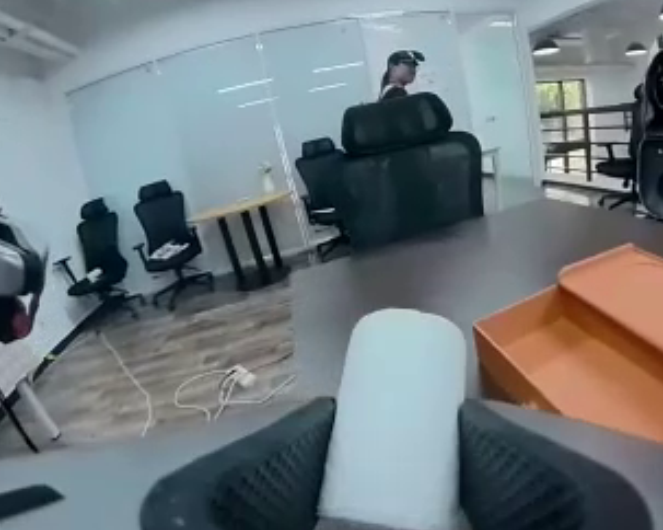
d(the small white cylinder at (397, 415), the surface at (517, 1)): 5162 millimetres
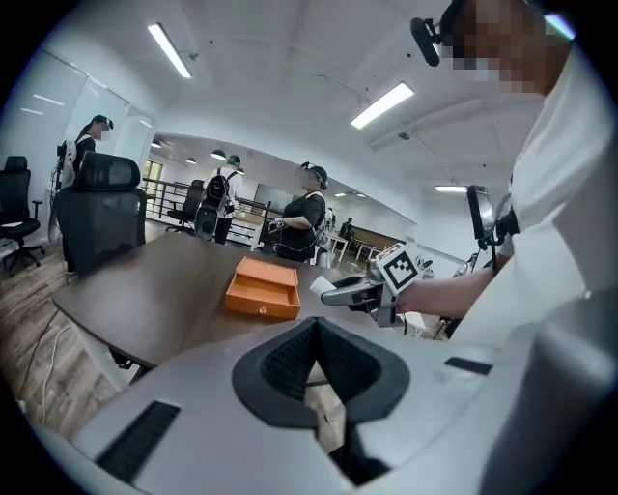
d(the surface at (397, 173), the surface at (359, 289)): 4952 millimetres
